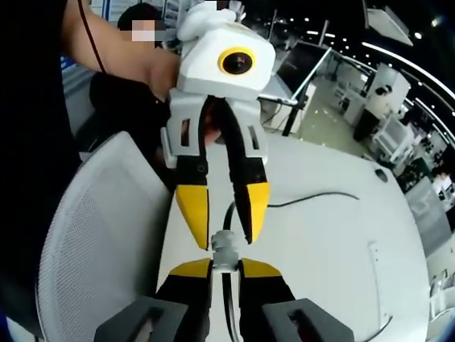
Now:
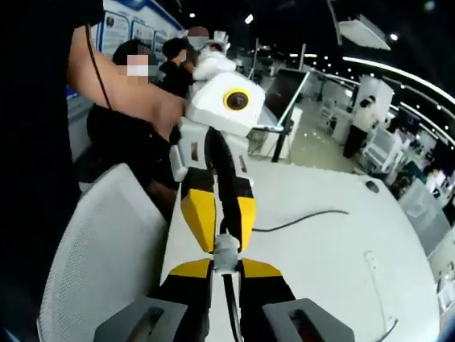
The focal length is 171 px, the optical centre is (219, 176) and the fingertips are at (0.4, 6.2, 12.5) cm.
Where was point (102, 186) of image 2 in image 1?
[101, 157]
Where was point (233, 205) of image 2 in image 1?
[242, 191]
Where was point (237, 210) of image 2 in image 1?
[247, 199]
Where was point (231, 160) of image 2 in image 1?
[240, 134]
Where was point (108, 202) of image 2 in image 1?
[108, 173]
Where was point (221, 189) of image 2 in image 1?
[231, 168]
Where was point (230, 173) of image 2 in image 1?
[240, 153]
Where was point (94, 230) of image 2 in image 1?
[93, 203]
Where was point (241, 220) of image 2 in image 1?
[251, 209]
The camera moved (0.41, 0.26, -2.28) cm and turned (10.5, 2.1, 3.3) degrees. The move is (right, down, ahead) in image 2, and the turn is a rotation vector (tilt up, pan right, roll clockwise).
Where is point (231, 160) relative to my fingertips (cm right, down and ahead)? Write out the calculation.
In image 1: (240, 134)
Lens distortion: small
Without the rotation = (240, 134) rotated by (-10.5, -2.1, -3.3) degrees = (232, 165)
Disparity in y = 165 − 160 = 5 px, too small to triangulate
Depth ≈ 17.3 cm
Right of the camera = (x − centre x) × depth ÷ focal length = (231 − 219) × 17.3 ÷ 171 = 1.2 cm
Down from the camera = (y − centre y) × depth ÷ focal length = (160 − 176) × 17.3 ÷ 171 = -1.6 cm
Offset = (right, down, depth) − fingertips = (1.2, -1.6, 17.3) − (0.4, 6.2, 12.5) = (0.8, -7.8, 4.8) cm
If I closed now, would that point be between the fingertips? no
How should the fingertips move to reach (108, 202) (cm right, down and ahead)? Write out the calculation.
In image 1: (108, 173)
Lens distortion: too large to triangulate
Depth ≈ 27.6 cm
Right of the camera ≈ -21.6 cm
Down from the camera ≈ 5.0 cm
Offset = (right, down, depth) − fingertips = (-21.6, 5.0, 27.6) − (0.4, 6.2, 12.5) = (-22.0, -1.2, 15.1) cm
If I closed now, would that point be between the fingertips? no
